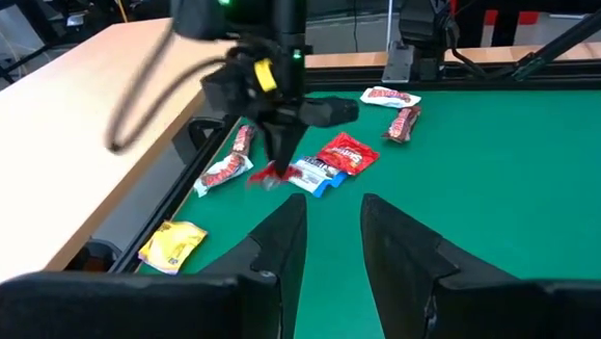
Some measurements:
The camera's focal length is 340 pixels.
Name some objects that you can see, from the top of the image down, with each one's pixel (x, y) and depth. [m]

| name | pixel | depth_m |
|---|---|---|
| white red candy wrapper | [234, 164] | 0.537 |
| white red candy wrapper | [317, 175] | 0.502 |
| yellow candy bag | [168, 248] | 0.443 |

